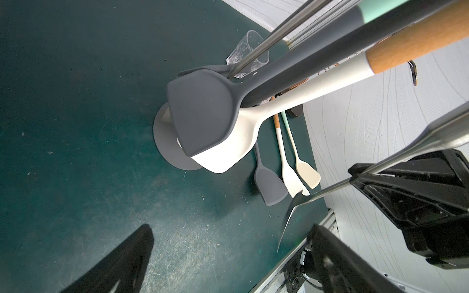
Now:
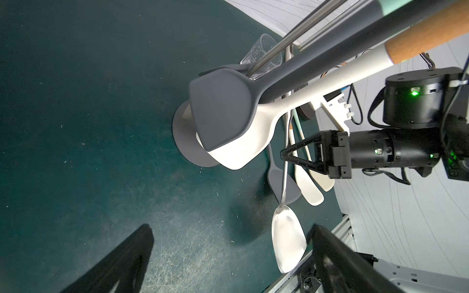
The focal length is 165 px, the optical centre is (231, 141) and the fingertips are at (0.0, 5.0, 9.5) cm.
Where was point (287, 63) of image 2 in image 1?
[270, 66]
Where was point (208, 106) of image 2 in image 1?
[187, 111]
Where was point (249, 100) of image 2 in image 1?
[230, 104]
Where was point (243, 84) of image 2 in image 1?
[224, 87]
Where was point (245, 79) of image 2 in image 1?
[226, 81]
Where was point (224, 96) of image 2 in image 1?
[203, 100]
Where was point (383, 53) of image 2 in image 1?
[364, 62]
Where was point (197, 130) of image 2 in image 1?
[177, 134]
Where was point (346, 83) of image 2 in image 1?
[326, 90]
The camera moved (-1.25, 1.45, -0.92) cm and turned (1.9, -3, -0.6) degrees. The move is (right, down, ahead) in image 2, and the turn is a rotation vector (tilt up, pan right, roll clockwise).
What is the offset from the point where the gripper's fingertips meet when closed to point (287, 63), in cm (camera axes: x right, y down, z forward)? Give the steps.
Same point in image 1: (270, 66)
Lens distortion: small, but non-square pixels can throw off triangulation
Depth ~ 15.3 cm
Right of the camera ~ 5.2 cm
Down from the camera ~ -6.8 cm
From the fingertips = (right, down, depth) - fingertips = (5.2, -6.8, 15.3) - (0.0, 5.0, 9.5) = (5.2, -11.8, 5.8) cm
Would closing now pinch that exact spot? no
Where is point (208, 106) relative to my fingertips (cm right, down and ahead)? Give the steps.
Same point in image 1: (187, 111)
Lens distortion: small
Without the rotation = (187, 111) rotated by (-1.9, 3, 0.6) degrees = (197, 117)
Shift in x = 197 - 208 = -11 px
Pixels from centre = 197 - 231 = -34 px
Depth = (focal length * move right - pixels from centre * move ahead) / shift = (165 * (-1.25) - (-34) * (-0.92)) / (-11) = (-206.25 - 31.28) / (-11) = -237.53 / (-11) = 21.6 cm
Right of the camera ~ -3.1 cm
Down from the camera ~ -4.3 cm
From the fingertips = (right, down, depth) - fingertips = (-3.1, -4.3, 21.6) - (0.0, 5.0, 9.5) = (-3.1, -9.3, 12.1) cm
Would closing now pinch that exact spot? no
